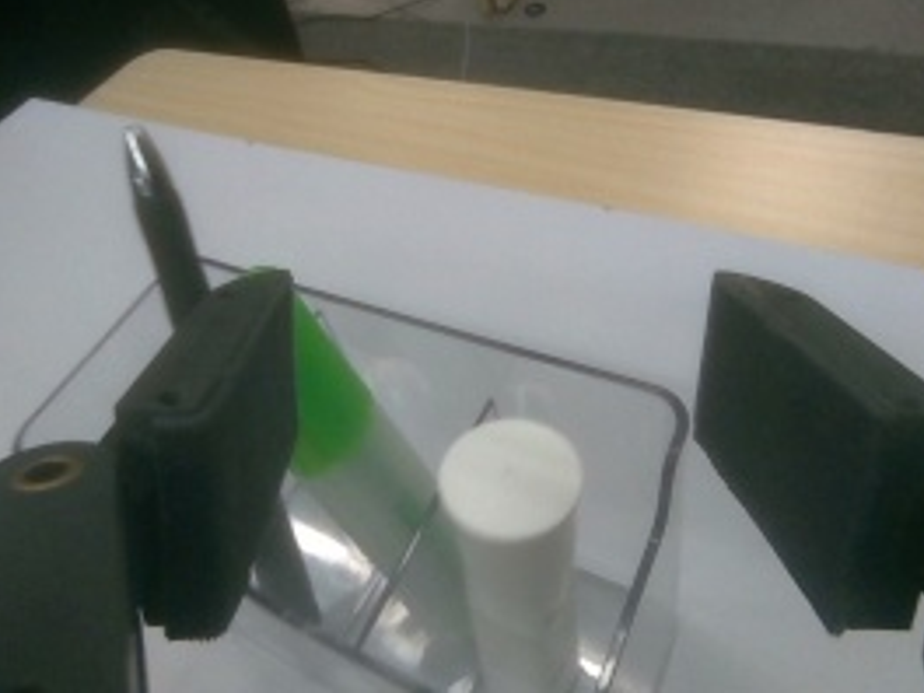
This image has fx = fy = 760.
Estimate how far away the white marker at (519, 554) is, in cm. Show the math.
Actual span ≈ 2.0 cm
Opposite edges: (460, 554), (572, 554)
Span in pixels = 572 - 460 = 112 px
Distance = focal length * actual span / span in pixels = 760 * 2.0 / 112 = 13.6 cm
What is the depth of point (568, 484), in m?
0.137
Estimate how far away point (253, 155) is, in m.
0.402
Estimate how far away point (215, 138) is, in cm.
42.3
